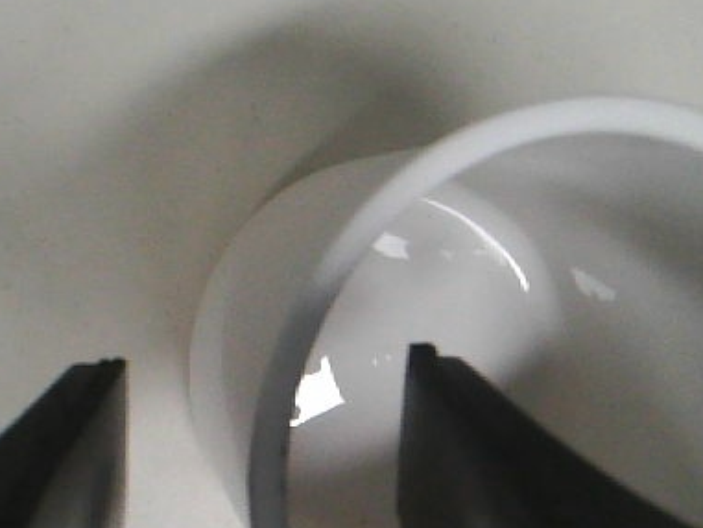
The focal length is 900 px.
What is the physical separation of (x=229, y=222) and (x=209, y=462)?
5.0 cm

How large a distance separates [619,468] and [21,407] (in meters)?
0.12

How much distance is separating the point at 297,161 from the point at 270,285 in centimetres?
4.3

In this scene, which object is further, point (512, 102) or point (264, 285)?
point (512, 102)

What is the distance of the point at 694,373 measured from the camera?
0.17 meters

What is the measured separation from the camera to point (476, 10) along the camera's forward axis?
200 millimetres

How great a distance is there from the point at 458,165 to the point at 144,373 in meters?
0.09

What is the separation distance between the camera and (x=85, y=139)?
0.579 ft

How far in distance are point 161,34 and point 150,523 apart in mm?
100

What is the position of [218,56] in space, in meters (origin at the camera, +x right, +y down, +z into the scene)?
(-0.027, -0.043, 0.184)

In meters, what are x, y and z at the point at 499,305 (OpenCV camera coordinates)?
(0.033, 0.009, 0.209)

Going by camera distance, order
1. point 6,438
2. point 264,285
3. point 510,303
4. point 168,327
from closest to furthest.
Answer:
point 6,438
point 264,285
point 168,327
point 510,303

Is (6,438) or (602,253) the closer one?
(6,438)

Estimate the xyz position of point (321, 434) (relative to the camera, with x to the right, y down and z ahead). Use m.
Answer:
(-0.007, 0.037, 0.198)

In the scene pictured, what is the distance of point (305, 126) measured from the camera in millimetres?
191

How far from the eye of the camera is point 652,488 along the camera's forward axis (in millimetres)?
181

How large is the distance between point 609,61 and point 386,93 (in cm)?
5.4

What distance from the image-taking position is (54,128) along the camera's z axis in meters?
0.17

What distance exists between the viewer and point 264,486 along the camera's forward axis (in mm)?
109

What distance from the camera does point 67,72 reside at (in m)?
0.17

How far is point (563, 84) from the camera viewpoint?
0.21m

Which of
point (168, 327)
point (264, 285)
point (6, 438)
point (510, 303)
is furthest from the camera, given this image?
point (510, 303)
